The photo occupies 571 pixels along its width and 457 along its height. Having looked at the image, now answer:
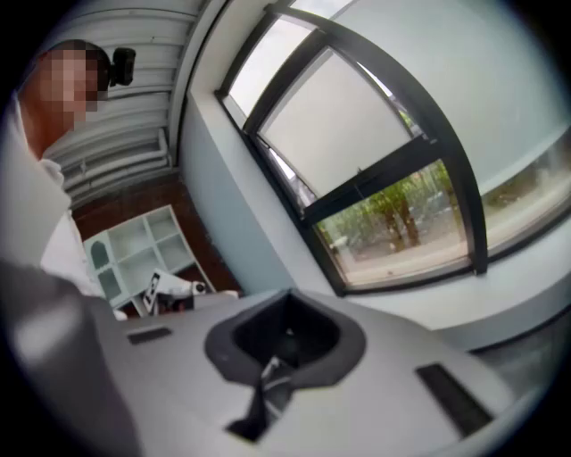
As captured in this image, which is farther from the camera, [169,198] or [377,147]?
[169,198]

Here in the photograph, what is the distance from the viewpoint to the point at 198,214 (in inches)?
62.59

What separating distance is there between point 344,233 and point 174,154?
7.641 ft

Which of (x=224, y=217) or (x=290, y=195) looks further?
(x=224, y=217)

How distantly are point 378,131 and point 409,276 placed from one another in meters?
0.916

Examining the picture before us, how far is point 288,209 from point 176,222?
1.155 metres

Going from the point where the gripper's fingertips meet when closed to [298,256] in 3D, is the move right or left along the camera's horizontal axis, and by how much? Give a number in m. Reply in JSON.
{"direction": "right", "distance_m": 0.069}

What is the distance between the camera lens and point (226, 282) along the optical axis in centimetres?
150.6

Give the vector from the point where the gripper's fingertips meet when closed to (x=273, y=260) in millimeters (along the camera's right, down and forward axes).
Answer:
(-85, 163, 688)

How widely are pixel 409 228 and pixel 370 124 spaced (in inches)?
27.18

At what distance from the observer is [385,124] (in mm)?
594

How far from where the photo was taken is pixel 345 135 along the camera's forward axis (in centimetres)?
74.7

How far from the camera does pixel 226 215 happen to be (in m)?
1.002

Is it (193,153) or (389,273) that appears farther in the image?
(193,153)

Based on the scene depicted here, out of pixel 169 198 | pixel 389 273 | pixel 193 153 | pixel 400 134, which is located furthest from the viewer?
pixel 169 198

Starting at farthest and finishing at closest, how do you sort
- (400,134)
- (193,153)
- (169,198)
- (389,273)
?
(169,198) → (193,153) → (389,273) → (400,134)

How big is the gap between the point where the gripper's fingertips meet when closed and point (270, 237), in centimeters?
66.2

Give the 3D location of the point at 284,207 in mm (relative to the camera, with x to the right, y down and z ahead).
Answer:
(-32, -119, 924)

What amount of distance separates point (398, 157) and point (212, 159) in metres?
1.099

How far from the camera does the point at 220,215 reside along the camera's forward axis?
108.6 cm

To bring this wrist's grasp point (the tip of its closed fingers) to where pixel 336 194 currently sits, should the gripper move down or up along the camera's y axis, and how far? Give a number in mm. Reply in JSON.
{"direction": "up", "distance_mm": 217}

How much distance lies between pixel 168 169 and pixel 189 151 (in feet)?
1.844

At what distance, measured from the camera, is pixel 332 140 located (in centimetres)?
80.5

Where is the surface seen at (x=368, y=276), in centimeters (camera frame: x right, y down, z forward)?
(63.8, 41.6, 95.0)

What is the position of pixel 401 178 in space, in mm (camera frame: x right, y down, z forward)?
(507, -208, 478)

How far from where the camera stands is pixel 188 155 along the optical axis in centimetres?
117.0

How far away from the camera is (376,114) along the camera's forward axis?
0.585m
